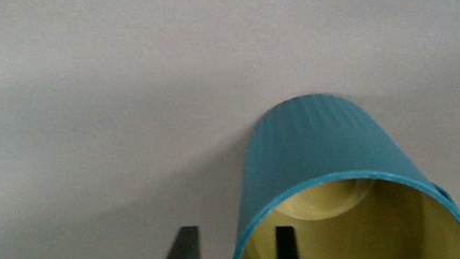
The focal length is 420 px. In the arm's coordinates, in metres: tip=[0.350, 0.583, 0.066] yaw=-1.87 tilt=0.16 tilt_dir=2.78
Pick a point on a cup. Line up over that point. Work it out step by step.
Cup: pixel (333, 168)
Where the gripper would land: (237, 246)
Offset right in the picture ≈ 0.033 m
Offset up in the picture ≈ 0.043 m
Picture right, in the arm's axes = (cos(yaw), sin(yaw)) = (cos(-1.87), sin(-1.87)) = (-0.295, -0.956)
Picture up, in the arm's axes = (-sin(yaw), cos(yaw)) = (0.956, -0.295)
Move = offset right · picture right + offset up · picture up = 0.033 · (-0.295, -0.956) + 0.043 · (0.956, -0.295) = (0.031, -0.044) m
New position = tip + move = (0.350, 0.583) + (0.031, -0.044) = (0.381, 0.539) m
Distance to move = √(0.031² + (-0.044)²) = 0.054 m
Lined up to begin with (within 0.02 m)? 0.054 ≥ 0.02, so no
